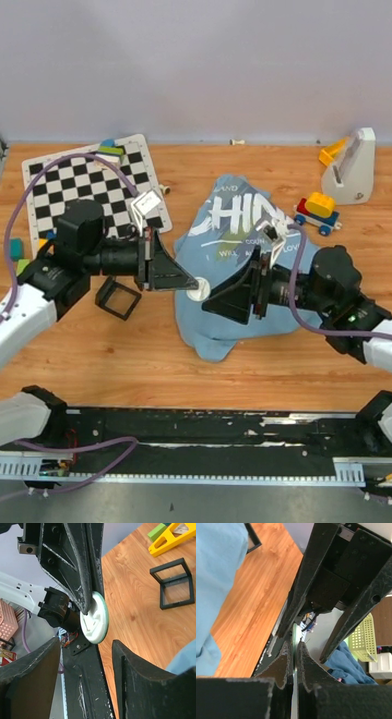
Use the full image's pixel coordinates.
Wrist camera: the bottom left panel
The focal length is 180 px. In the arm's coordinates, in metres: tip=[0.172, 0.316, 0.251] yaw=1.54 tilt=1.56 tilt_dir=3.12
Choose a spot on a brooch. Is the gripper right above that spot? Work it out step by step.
Brooch: pixel (94, 621)
Spot straight below the gripper: (172, 700)
Error right in the image ≈ 0.019 m, ignoring height (the point only appears left of the landing spot because of the viewpoint)
Error up in the image ≈ 0.005 m
Image right, in the arm's axes = (cos(yaw), sin(yaw)) = (cos(1.54), sin(1.54)) = (0.031, 1.000)
Image up, in the arm's axes = (-sin(yaw), cos(yaw)) = (-1.000, 0.031)
Move = error right × image right + error up × image up = 0.019 × (0.031, 1.000) + 0.005 × (-1.000, 0.031) = (-0.004, 0.019) m
Goal = tip + move = (0.172, 0.316) + (-0.004, 0.019) = (0.168, 0.335) m
Length of the move = √((-0.004)² + 0.019²) = 0.019 m
Lined up (within 0.02 m)? 0.019 < 0.02, so yes
